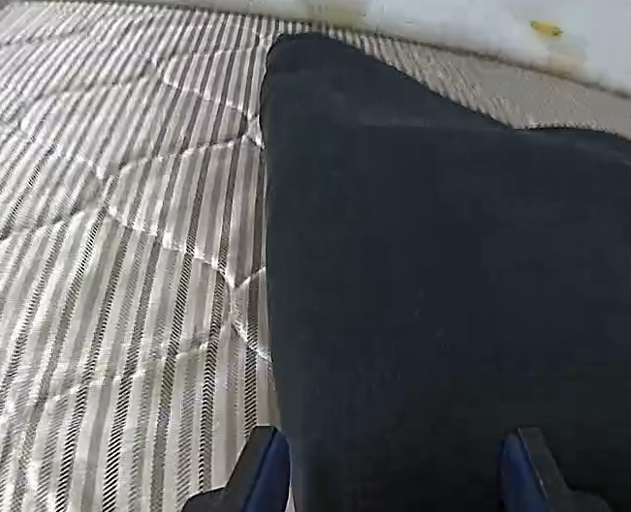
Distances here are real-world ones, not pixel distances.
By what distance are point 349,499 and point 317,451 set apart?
0.053 ft

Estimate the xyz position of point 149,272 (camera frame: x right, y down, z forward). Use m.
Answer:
(-0.074, 0.007, 0.258)

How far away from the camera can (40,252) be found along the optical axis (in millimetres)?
254

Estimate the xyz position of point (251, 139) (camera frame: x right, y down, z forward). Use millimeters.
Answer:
(-40, -70, 357)

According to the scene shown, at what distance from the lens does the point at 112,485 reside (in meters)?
0.180

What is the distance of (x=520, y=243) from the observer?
213 mm

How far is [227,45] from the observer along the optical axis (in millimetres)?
460

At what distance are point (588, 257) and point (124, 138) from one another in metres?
0.258

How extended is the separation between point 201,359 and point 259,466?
0.129m

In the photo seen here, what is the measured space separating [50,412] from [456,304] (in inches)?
5.77

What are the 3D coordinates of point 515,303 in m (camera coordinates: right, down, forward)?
(0.065, 0.015, 0.188)

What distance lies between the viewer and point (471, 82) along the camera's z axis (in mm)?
488

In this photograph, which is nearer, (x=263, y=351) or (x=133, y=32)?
(x=263, y=351)

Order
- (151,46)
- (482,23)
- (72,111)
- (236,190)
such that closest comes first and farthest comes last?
(236,190), (72,111), (151,46), (482,23)

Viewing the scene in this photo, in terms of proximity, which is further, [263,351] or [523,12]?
[523,12]

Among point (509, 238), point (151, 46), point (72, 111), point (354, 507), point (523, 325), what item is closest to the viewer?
point (354, 507)

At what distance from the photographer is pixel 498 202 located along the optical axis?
231mm

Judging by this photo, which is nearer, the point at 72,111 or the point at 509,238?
the point at 509,238

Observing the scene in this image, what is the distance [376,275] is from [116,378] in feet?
0.344

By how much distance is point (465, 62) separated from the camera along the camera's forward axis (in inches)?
20.72

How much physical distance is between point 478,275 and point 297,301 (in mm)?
61

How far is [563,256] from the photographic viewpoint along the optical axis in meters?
0.211

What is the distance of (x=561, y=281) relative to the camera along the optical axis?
20.0 cm
